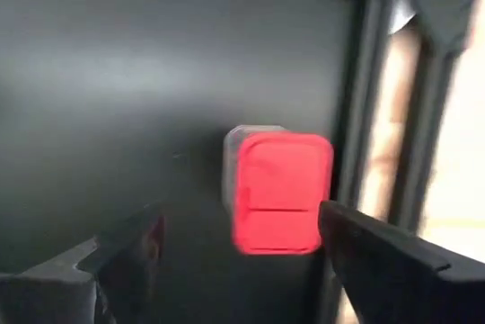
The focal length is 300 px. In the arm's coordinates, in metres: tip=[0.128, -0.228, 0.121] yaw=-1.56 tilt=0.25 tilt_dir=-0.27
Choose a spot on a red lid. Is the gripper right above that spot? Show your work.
Red lid: pixel (266, 202)
Where the gripper would land: (221, 169)
Offset right in the image ≈ 0.016 m
Offset up in the image ≈ -0.004 m
Image right, in the arm's axes = (cos(yaw), sin(yaw)) = (cos(-1.56), sin(-1.56)) = (0.011, -1.000)
Image up, in the arm's axes = (-sin(yaw), cos(yaw)) = (1.000, 0.011)
Move = offset right * image right + offset up * image up = 0.016 * (0.011, -1.000) + (-0.004) * (1.000, 0.011) = (-0.004, -0.016) m
Goal = tip + move = (0.128, -0.228) + (-0.004, -0.016) = (0.124, -0.244) m
Length of the move = sqrt((-0.004)^2 + (-0.016)^2) = 0.016 m
Lined up (within 0.02 m)? 0.016 < 0.02, so yes
